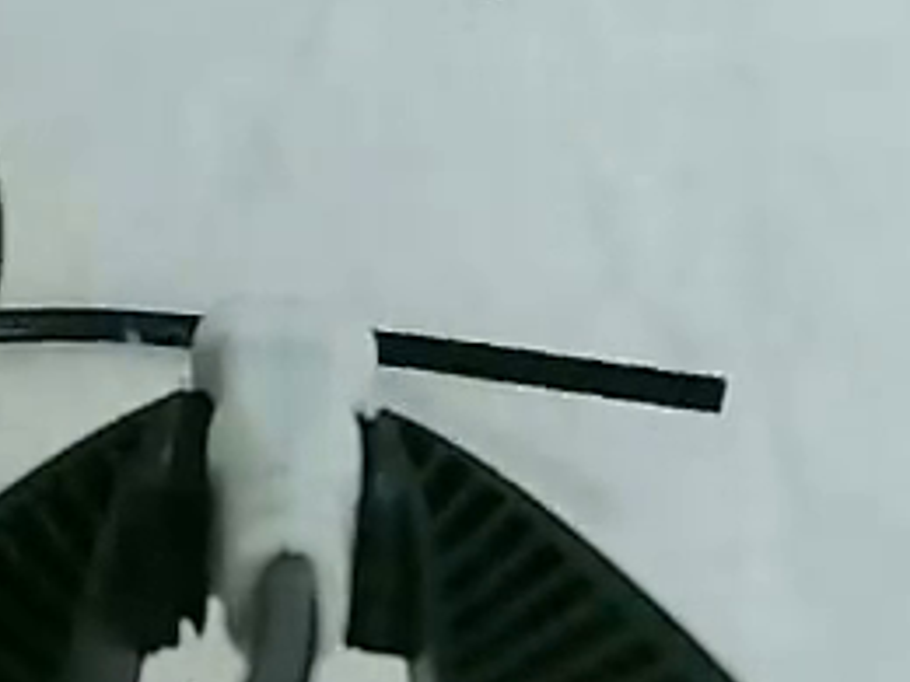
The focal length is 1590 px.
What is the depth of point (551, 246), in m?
0.255
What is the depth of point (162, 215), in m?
0.254
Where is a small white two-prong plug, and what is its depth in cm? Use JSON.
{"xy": [281, 382], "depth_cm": 13.2}
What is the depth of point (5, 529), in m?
0.115
